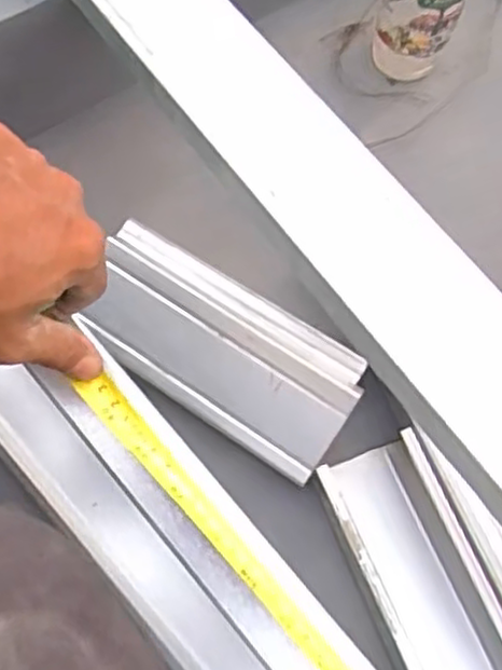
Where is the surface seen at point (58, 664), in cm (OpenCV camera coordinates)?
(-4.7, 7.9, 19.3)

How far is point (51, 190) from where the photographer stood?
32.7 centimetres

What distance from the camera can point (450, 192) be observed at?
71.0cm

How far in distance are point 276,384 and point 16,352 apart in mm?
249

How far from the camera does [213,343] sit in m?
0.558

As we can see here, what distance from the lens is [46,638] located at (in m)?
0.194

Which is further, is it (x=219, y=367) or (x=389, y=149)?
(x=389, y=149)

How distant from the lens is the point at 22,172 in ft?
1.059

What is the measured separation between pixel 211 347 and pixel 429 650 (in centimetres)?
25.4

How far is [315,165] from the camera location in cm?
46.6

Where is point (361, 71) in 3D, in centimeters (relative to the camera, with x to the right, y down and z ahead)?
(10.2, -24.3, 70.3)

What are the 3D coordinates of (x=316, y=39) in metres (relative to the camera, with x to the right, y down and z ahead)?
(0.062, -0.282, 0.724)

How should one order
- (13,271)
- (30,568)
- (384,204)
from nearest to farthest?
(30,568) < (13,271) < (384,204)

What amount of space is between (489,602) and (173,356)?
27.0cm

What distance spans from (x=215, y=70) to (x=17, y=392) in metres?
0.292

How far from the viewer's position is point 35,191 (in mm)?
317

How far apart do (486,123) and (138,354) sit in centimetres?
39.4

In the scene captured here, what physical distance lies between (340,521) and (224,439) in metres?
0.101

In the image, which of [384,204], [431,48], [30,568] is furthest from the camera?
[431,48]

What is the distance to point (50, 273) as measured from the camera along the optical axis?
0.316m

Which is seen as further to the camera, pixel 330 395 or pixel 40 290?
pixel 330 395

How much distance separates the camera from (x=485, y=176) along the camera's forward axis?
725 millimetres
